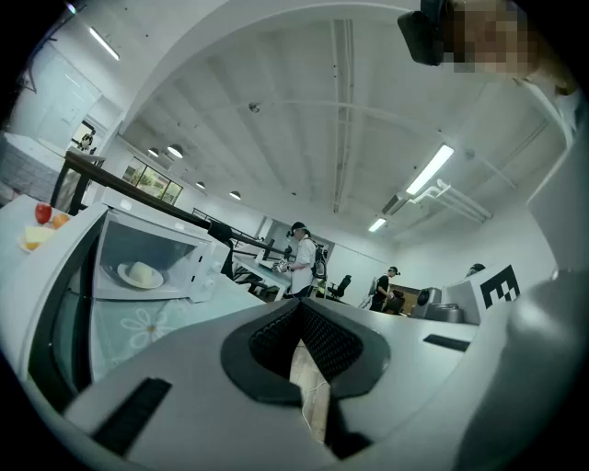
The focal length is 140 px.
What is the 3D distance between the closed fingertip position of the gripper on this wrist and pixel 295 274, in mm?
1590

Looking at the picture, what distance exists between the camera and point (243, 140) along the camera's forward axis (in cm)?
330.0

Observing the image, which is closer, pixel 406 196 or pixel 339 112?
pixel 339 112

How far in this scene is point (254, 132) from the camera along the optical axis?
9.901 ft

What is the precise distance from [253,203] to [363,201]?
4420 millimetres

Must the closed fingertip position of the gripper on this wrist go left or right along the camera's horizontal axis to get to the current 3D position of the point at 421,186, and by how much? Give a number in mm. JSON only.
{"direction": "right", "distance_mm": 2159}

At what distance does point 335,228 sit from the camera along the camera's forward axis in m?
5.605

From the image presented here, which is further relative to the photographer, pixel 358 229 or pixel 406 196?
pixel 358 229

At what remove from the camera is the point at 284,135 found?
2.899m

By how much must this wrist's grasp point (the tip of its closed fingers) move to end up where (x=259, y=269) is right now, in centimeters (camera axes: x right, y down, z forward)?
(-43.4, 37.1, 147.0)

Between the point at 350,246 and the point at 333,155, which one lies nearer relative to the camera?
the point at 333,155

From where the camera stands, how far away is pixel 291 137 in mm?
2892

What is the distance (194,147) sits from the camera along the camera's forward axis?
12.519ft

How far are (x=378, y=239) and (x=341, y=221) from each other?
1736 mm

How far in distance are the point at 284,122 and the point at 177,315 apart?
3.448 m

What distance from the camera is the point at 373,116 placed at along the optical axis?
1622mm

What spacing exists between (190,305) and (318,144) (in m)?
3.444

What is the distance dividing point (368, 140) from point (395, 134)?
0.496 meters

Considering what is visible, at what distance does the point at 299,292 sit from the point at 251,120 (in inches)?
144.64

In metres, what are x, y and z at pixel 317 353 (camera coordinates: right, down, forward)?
(0.016, 0.089, 0.083)

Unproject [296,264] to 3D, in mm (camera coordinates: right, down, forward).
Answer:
(6, 380, 1653)

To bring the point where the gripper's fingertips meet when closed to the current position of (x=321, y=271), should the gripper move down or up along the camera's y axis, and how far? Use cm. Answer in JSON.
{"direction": "down", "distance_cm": 44.7}

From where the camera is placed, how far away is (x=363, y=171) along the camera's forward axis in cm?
295.3

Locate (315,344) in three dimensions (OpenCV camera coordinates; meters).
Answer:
(0.014, 0.083, 0.087)

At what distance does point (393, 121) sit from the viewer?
1.537m

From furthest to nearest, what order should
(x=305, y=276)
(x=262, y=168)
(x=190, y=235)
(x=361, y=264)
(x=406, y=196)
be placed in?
1. (x=361, y=264)
2. (x=262, y=168)
3. (x=406, y=196)
4. (x=305, y=276)
5. (x=190, y=235)

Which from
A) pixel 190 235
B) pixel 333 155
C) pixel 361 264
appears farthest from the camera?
pixel 361 264
